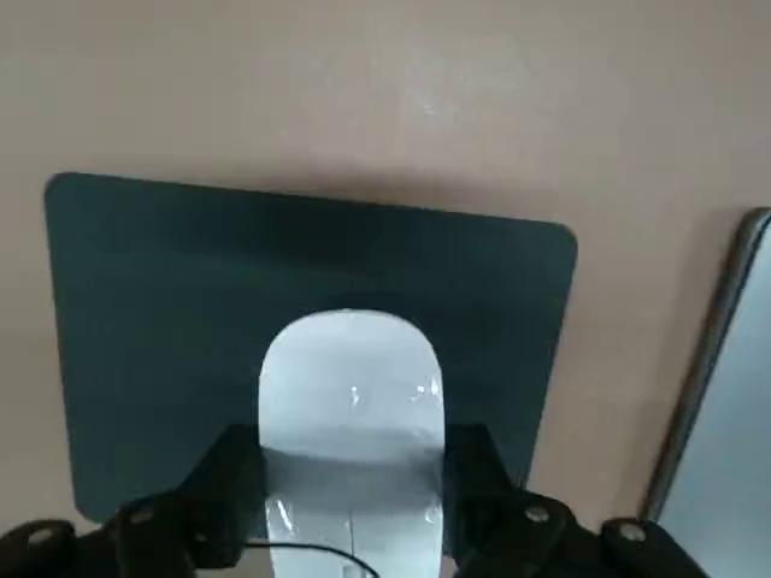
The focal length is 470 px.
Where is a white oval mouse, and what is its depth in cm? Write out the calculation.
Location: (352, 406)
Edge pixels: (262, 443), (443, 443)
Size in pixels = 443 − 262 = 181 px
Physical size ≈ 5.2 cm
Depth = focal length × physical size / size in pixels = 470 × 5.2 / 181 = 13.5 cm
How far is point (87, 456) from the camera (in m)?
0.211
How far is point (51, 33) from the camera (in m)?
0.165
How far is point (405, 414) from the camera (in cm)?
13.1
